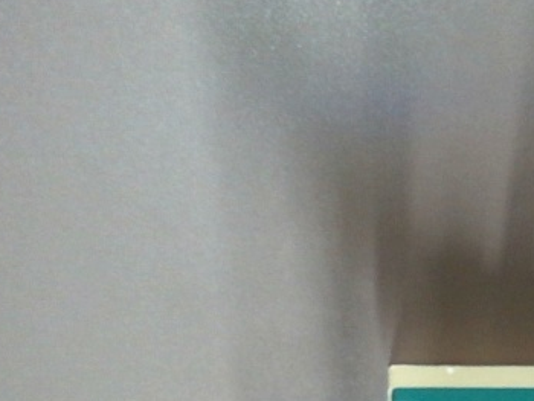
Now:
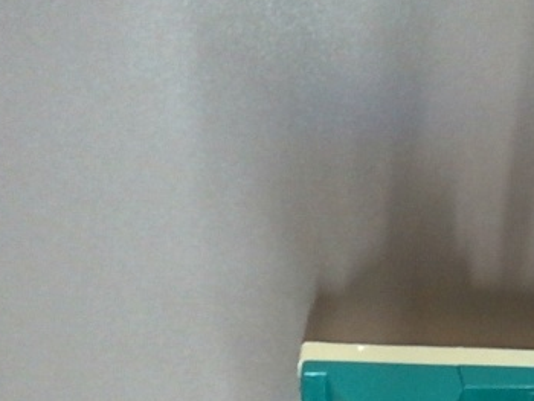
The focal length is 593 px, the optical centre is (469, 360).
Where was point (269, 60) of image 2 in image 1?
[352, 69]
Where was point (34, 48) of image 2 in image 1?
[113, 74]
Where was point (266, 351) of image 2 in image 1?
[350, 376]
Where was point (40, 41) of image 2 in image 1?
[119, 67]
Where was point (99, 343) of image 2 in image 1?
[182, 374]
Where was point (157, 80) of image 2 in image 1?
[237, 98]
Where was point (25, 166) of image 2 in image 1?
[106, 197]
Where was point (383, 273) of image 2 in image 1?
[472, 291]
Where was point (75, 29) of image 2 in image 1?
[154, 51]
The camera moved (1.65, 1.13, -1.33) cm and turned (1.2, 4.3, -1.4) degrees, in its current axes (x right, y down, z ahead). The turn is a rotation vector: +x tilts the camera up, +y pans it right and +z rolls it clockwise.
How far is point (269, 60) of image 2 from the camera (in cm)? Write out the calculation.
Match in image 1: (352, 69)
Lens distortion: small
Corrected for the turn = (352, 69) rotated by (-1.2, -4.3, 1.4) degrees = (314, 76)
Shift in x = 314 - 269 = 45 px
Pixels from centre = 314 - 469 = -155 px
Depth = (focal length * move right - pixels from centre * move ahead) / shift = (593 * 1.65 - (-155) * (-1.33)) / 45 = (978.45 - 206.15) / 45 = 772.3 / 45 = 17.2 cm
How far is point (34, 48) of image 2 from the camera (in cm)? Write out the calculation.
Match in image 1: (113, 74)
Lens distortion: small
Corrected for the turn = (113, 74) rotated by (-1.2, -4.3, 1.4) degrees = (61, 66)
Shift in x = 61 - 34 = 27 px
Pixels from centre = 61 - 469 = -408 px
Depth = (focal length * move right - pixels from centre * move ahead) / shift = (593 * 1.65 - (-408) * (-1.33)) / 27 = (978.45 - 542.64) / 27 = 435.81 / 27 = 16.1 cm
